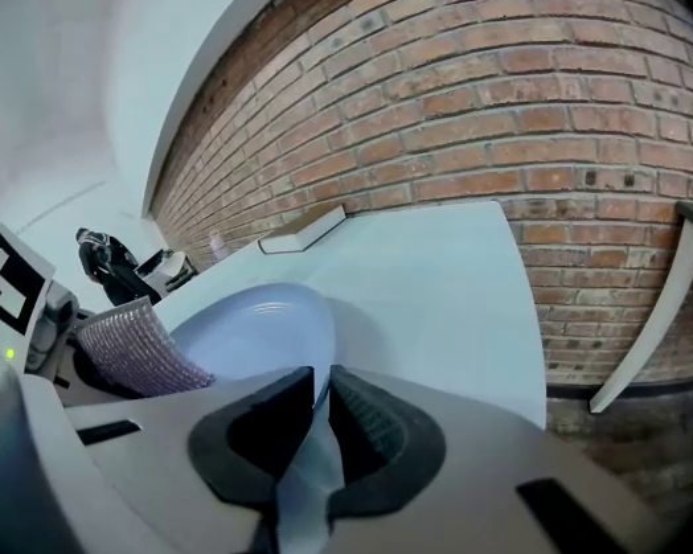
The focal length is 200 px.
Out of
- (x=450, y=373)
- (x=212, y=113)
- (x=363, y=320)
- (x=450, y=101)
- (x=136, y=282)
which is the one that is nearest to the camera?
(x=450, y=373)

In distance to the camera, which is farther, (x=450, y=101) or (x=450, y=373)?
(x=450, y=101)

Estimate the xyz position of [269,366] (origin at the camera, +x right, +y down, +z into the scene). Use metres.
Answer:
(-0.068, 0.083, 0.165)

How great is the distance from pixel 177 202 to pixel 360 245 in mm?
1695

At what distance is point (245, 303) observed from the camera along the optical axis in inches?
10.01

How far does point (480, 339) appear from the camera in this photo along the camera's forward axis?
0.459 feet

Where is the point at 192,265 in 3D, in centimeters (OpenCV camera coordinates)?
(-166.8, -11.4, 179.8)

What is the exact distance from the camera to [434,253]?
0.27 metres

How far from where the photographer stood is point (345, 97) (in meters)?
0.39

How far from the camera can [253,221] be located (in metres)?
0.85

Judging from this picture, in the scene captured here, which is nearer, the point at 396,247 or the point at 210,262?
the point at 396,247

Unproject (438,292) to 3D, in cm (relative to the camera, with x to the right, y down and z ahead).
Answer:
(9.6, 1.7, 20.2)

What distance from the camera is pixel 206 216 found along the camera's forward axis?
106.6 centimetres

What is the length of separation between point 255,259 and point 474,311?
19.91 inches

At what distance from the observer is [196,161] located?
818 millimetres

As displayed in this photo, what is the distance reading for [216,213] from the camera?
38.80 inches

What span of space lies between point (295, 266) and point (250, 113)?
24.32 inches

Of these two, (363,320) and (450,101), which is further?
(450,101)

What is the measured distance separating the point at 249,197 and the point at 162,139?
68.4 cm

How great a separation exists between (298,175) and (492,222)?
55.8cm

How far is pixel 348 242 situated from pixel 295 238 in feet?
0.40

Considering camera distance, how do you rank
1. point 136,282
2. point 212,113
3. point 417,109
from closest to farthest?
point 417,109 → point 212,113 → point 136,282

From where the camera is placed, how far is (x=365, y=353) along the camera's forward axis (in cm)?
16.6
